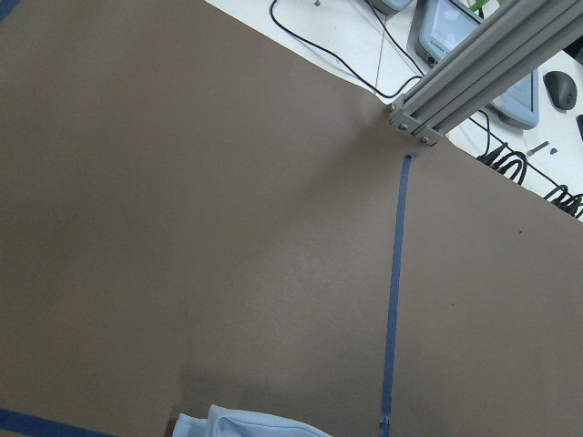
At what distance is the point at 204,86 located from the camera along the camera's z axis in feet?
1.294

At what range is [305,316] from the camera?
0.351m

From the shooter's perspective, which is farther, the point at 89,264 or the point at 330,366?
the point at 330,366

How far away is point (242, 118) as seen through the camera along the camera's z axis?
400 millimetres

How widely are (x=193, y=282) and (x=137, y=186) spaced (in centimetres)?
8.7

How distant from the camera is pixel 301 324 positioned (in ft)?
1.135

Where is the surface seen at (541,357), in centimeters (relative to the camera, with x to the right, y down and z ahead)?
(27.5, 15.0, 46.5)

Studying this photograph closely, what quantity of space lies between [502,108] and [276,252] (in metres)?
0.640

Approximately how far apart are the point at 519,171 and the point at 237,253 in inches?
21.27

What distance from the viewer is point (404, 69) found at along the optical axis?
29.21 inches

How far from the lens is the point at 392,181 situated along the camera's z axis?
0.462 meters

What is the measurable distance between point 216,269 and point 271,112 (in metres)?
0.174

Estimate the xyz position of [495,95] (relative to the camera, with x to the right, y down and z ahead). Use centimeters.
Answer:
(20.5, -12.7, 42.8)

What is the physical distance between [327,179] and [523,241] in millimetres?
287

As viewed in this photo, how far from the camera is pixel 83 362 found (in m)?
0.267

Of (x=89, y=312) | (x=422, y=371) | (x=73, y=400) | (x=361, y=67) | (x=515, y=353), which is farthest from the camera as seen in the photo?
(x=361, y=67)

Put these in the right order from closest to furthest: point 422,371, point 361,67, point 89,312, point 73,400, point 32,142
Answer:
point 73,400 → point 89,312 → point 32,142 → point 422,371 → point 361,67

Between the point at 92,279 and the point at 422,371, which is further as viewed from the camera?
the point at 422,371

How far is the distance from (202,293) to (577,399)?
0.435 meters

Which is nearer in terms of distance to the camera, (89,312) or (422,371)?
(89,312)

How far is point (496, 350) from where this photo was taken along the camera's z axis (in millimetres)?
437

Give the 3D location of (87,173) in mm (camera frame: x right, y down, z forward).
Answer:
(-151, -35, 314)

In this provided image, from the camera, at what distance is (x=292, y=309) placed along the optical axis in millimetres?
348
